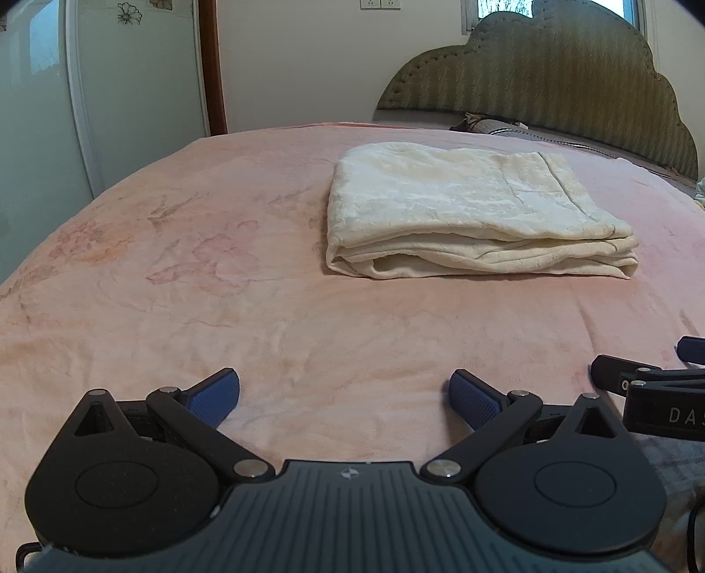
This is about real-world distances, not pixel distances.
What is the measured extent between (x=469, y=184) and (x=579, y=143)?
1.410 m

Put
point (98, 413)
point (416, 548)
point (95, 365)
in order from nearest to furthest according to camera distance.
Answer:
1. point (416, 548)
2. point (98, 413)
3. point (95, 365)

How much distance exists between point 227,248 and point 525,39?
1512mm

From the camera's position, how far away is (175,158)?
18.88 inches

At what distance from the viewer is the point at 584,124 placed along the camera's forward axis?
43.45 inches

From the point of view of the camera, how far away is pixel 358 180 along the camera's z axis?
25.0cm

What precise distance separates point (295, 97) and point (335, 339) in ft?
4.661

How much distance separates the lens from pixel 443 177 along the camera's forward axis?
28.8 centimetres

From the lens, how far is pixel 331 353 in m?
0.158

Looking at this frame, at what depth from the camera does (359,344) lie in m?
0.162

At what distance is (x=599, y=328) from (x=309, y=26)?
1.484 metres

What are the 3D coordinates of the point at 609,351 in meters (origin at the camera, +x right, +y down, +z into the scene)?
(0.155, 0.033, 0.149)

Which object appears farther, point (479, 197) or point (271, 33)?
point (271, 33)

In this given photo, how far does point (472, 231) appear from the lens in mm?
193

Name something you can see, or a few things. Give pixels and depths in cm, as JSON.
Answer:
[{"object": "pink bedspread", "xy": [176, 273], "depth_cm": 21.0}, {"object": "pale wardrobe door", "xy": [110, 97], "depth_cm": 65.0}, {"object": "cream pants", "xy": [467, 212], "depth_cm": 20.0}, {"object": "green padded headboard", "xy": [551, 84], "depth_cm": 102.8}]

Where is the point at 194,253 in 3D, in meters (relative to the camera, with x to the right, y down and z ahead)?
(-0.118, -0.032, 0.232)

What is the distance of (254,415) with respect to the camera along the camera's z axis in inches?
5.10

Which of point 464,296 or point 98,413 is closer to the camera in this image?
point 98,413
